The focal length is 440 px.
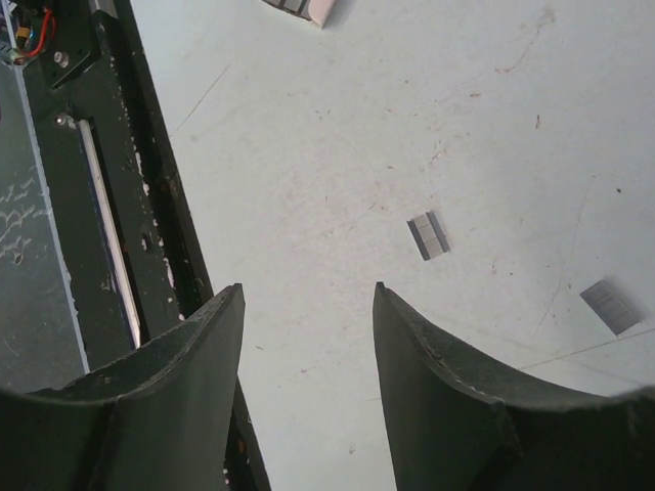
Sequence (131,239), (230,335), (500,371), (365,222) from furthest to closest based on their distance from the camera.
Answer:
1. (131,239)
2. (365,222)
3. (230,335)
4. (500,371)

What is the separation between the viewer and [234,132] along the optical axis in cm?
32.6

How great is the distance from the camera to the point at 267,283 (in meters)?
0.314

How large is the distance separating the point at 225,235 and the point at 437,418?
27.5cm

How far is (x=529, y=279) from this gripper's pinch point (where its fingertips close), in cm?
15.0

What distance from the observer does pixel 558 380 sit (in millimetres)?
237

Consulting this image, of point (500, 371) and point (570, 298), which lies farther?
point (570, 298)

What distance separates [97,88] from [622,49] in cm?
39.2

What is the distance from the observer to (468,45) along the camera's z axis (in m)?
0.257

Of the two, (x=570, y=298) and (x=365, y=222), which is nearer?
(x=570, y=298)

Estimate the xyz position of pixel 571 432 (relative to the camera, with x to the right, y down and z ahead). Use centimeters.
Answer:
(2.3, 1.8, 4.2)

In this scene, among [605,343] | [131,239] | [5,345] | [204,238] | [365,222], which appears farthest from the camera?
[5,345]

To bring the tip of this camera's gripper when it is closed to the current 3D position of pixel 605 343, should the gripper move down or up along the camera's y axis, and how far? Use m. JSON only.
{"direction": "down", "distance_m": 0.033}

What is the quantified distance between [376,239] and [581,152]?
12.1cm

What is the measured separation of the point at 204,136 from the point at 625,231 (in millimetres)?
281

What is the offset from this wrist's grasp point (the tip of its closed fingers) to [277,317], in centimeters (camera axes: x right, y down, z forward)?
(-2.8, 3.4, 16.0)

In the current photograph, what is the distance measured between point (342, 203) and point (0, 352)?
40.7cm

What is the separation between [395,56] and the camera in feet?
0.902

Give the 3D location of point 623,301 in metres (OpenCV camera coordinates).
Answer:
(0.149, 0.028, 0.226)

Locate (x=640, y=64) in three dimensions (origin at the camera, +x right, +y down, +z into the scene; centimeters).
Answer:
(15.5, -9.0, 22.3)

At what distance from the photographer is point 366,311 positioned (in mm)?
282

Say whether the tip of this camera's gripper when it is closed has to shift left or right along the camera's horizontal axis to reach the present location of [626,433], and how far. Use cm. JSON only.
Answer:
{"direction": "right", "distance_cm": 3.1}

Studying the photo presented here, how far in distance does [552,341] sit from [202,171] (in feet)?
0.862

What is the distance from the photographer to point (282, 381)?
0.308m

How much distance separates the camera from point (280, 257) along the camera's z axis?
309 millimetres

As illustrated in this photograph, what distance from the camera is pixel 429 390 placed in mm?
78
